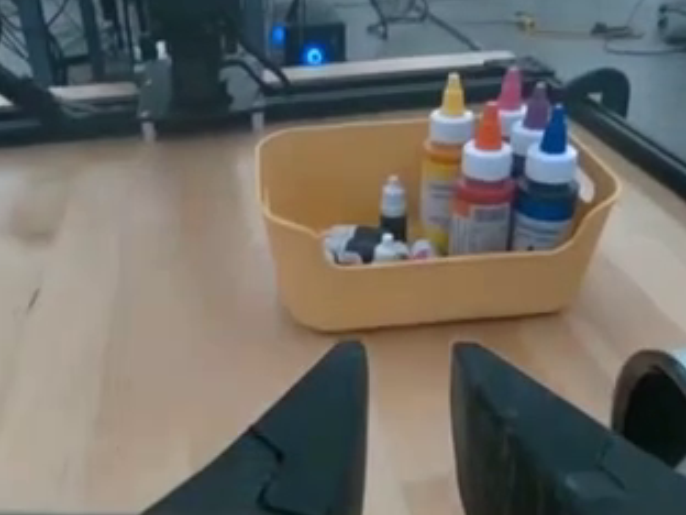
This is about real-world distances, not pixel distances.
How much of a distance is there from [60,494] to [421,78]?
59.1cm

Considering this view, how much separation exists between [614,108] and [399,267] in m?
0.473

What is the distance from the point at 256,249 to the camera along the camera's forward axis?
490mm

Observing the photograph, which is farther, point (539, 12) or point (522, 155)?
point (539, 12)

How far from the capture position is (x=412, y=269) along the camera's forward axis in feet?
1.203

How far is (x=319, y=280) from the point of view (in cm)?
37.8

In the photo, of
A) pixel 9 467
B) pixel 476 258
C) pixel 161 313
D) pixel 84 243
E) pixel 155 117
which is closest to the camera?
pixel 9 467

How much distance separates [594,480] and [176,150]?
2.049 feet

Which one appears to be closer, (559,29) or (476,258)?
(476,258)

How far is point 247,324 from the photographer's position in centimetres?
41.3

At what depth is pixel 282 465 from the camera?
6.6 cm

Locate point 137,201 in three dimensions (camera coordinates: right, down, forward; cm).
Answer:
(-16.2, -4.4, 56.2)

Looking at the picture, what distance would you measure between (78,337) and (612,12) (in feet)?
14.944

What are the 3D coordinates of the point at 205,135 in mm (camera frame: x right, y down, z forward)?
(-132, -117, 684)

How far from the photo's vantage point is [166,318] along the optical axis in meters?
0.421

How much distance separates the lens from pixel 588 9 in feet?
14.157

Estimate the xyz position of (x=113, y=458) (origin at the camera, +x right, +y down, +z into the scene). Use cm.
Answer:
(-10.5, 9.2, 32.3)

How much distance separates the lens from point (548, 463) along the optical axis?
0.236 feet

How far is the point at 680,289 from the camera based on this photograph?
0.432m

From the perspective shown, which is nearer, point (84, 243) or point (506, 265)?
point (506, 265)

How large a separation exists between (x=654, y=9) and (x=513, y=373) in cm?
486.1

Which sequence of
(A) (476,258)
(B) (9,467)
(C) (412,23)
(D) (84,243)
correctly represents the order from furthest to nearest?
1. (C) (412,23)
2. (D) (84,243)
3. (A) (476,258)
4. (B) (9,467)

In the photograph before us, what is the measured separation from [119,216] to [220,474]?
0.504 metres
